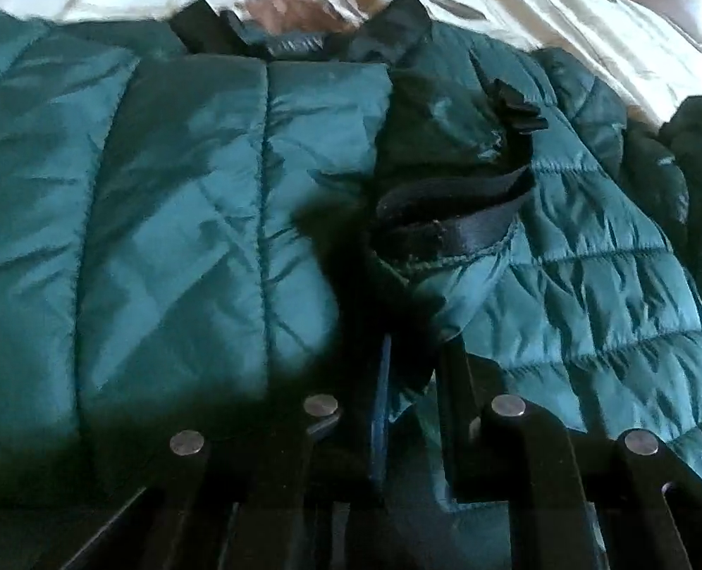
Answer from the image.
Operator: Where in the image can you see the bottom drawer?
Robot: not found
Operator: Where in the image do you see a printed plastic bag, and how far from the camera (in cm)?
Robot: printed plastic bag not visible
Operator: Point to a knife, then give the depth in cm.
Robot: knife not visible
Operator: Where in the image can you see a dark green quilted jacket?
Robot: x=172, y=218
